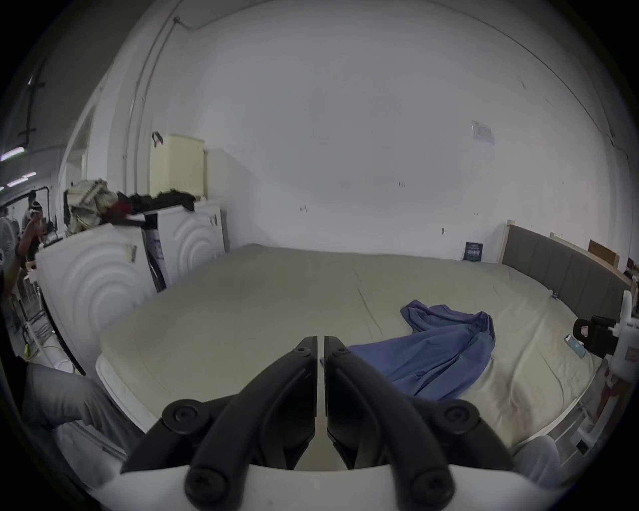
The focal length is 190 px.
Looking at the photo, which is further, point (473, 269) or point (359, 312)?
point (473, 269)

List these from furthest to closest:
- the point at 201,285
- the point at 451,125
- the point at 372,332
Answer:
the point at 451,125
the point at 201,285
the point at 372,332

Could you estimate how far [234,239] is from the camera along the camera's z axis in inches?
54.87

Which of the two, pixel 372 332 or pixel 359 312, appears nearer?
pixel 372 332

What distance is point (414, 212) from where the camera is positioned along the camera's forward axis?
1.120m

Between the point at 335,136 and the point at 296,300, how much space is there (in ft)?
3.353

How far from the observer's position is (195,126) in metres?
1.124

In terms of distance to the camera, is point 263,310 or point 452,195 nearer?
point 263,310

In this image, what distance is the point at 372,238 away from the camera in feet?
4.004

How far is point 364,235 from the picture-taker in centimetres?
122.3

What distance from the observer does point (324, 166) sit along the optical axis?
3.686ft

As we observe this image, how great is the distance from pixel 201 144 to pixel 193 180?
29.9cm

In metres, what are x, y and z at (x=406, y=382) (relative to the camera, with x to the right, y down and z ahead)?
(0.184, 0.267, 0.316)

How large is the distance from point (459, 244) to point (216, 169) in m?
1.906

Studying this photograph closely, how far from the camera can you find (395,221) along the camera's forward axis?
116.1 cm

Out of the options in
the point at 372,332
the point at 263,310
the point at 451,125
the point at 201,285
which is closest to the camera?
the point at 372,332

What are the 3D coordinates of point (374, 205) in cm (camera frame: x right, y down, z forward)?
(34.9, -32.5, 115.2)

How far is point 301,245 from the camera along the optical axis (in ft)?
4.316

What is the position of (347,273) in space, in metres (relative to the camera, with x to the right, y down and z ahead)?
(0.125, 0.077, 0.846)

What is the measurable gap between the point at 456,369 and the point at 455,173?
1.214m

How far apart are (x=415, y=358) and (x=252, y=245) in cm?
112.3

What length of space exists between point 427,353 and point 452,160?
1.227 metres

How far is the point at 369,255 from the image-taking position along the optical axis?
110.2 centimetres
